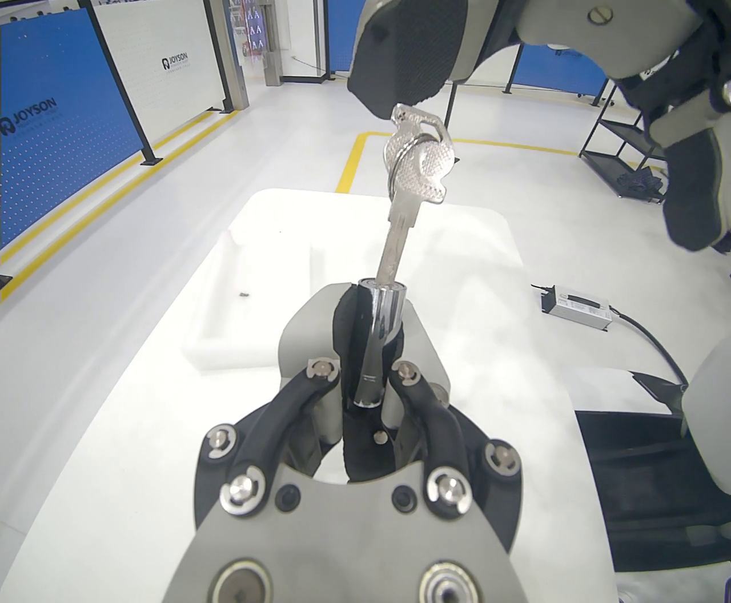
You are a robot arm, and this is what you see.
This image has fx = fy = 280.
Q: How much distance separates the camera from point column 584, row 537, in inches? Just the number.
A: 9.8
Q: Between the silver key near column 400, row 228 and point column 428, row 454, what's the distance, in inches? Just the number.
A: 2.8
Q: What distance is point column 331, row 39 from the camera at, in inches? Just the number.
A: 154.5
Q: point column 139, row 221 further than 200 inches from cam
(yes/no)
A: No.
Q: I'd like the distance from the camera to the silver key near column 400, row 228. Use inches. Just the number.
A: 3.9
